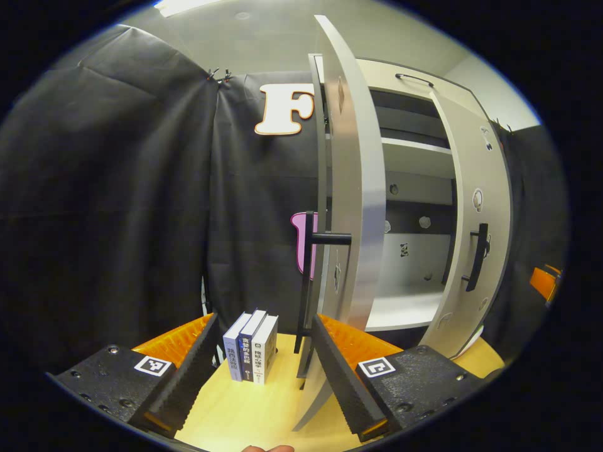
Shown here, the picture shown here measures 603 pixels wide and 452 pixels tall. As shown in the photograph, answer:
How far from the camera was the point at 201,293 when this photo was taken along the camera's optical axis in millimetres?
639

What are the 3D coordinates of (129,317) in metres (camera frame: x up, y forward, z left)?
(-0.253, 0.298, 0.398)

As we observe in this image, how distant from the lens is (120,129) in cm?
25.3

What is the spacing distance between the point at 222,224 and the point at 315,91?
57.7 cm

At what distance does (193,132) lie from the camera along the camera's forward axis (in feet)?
1.751

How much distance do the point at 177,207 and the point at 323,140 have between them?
17.80 inches

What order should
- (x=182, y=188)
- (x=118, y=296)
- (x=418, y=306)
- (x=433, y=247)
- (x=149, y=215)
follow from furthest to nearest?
(x=433, y=247) > (x=182, y=188) > (x=418, y=306) > (x=149, y=215) > (x=118, y=296)

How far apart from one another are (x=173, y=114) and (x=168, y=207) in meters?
0.325

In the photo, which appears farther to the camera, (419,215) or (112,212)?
(419,215)

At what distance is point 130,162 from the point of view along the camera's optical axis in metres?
0.308

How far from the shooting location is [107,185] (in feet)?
0.844

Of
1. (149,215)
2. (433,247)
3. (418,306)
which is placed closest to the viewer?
(149,215)

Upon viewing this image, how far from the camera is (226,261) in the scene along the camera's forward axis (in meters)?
0.704

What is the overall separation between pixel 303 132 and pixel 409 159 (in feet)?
1.280

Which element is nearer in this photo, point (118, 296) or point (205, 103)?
point (118, 296)

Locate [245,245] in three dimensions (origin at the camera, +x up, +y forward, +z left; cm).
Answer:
(-8.1, 71.9, 20.5)

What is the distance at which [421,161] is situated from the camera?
45.0 cm

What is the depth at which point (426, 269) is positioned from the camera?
617mm

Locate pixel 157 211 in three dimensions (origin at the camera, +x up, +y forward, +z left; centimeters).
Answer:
(4.6, 42.3, 36.8)

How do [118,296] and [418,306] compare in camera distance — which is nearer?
[118,296]

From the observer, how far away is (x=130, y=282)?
1.059 feet

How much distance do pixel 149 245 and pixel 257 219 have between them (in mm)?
394

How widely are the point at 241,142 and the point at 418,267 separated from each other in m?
0.833
